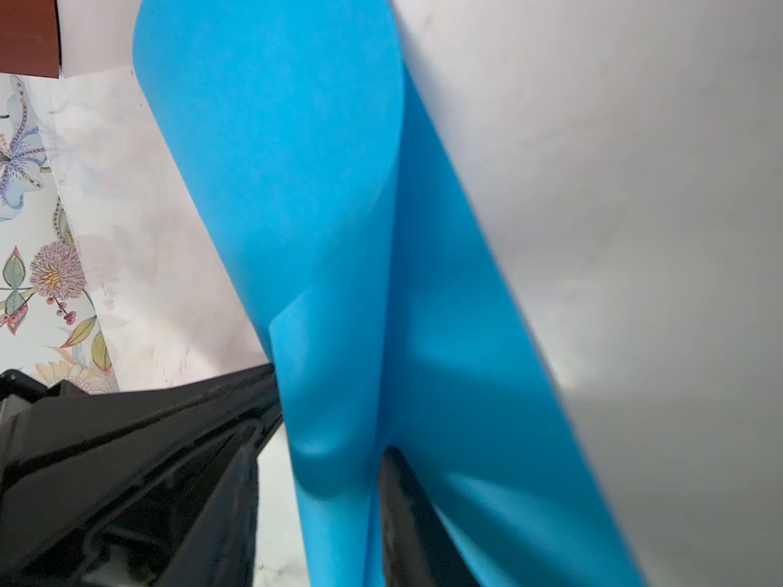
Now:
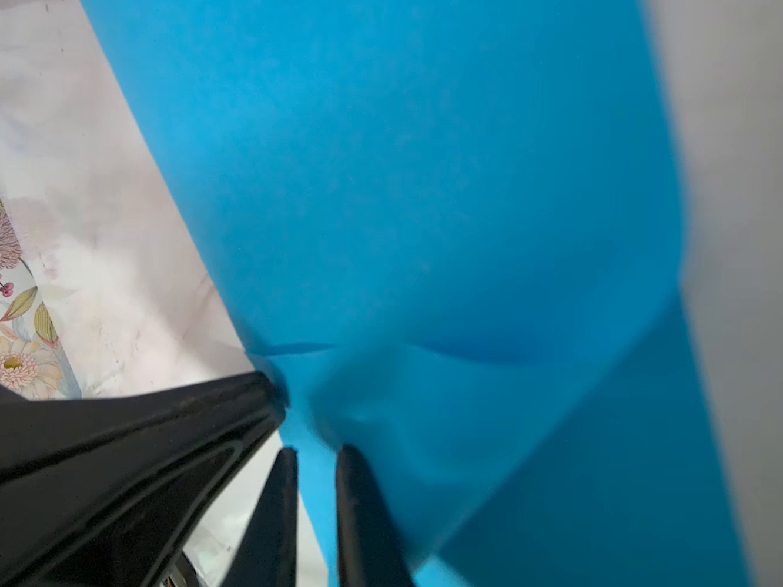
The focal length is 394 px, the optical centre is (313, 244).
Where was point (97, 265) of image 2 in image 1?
[150, 295]
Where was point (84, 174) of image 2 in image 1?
[145, 213]
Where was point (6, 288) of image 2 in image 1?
[69, 317]
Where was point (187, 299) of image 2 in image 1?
[225, 325]
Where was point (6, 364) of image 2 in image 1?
hidden
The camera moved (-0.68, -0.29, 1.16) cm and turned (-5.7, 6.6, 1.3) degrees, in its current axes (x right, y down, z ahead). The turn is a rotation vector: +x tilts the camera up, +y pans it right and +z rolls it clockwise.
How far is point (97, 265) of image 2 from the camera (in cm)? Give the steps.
Match in image 1: (150, 295)
Lens distortion: small
With the camera's turn undone = (150, 295) rotated by (5.7, -6.6, -1.3) degrees = (96, 262)
Parallax in y = 262 - 265 = -3 px, too small to triangulate
Depth by eye ≈ 22.7 cm
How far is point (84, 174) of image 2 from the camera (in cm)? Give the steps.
Match in image 1: (145, 213)
Lens distortion: small
With the camera's turn undone = (145, 213) rotated by (5.7, -6.6, -1.3) degrees = (84, 175)
Parallax in y = 175 - 174 = 1 px, too small to triangulate
Depth by eye ≈ 18.3 cm
